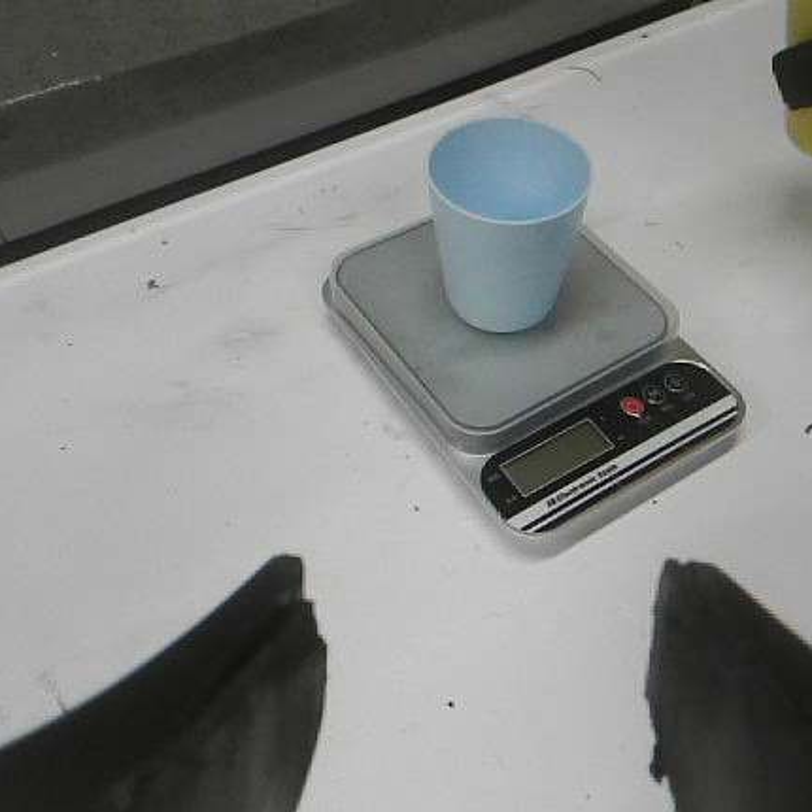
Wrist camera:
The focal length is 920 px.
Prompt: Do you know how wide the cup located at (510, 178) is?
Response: Close to 6.5 centimeters.

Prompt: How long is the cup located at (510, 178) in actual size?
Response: Maybe 10.1 centimeters.

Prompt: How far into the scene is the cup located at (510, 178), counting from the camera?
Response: Depth: 45.4 centimeters.

